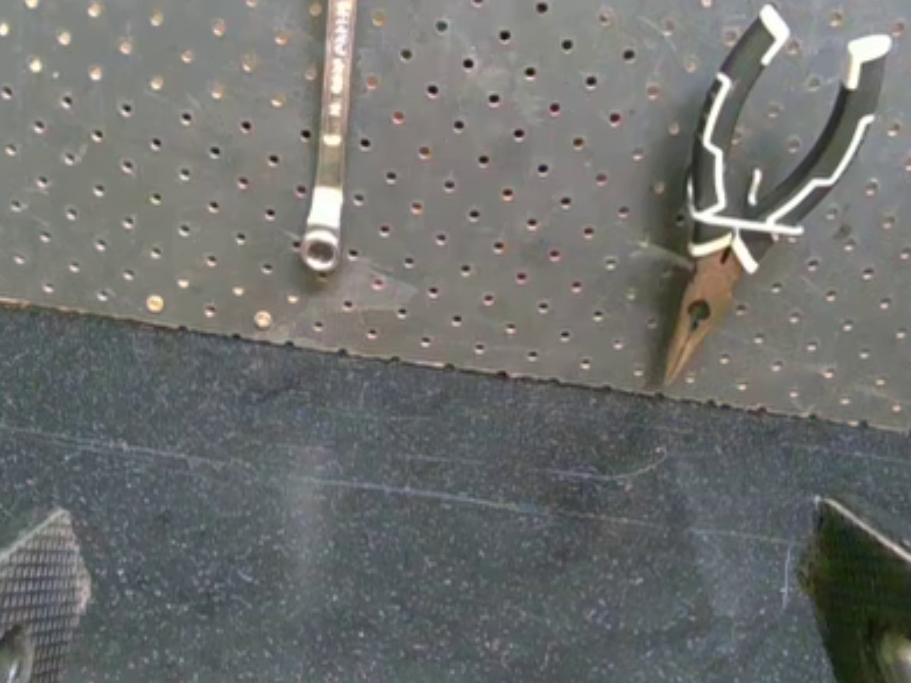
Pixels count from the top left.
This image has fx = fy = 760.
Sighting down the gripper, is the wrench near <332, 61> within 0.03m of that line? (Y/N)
N

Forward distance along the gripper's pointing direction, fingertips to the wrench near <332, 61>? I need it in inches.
approximately 9.5in

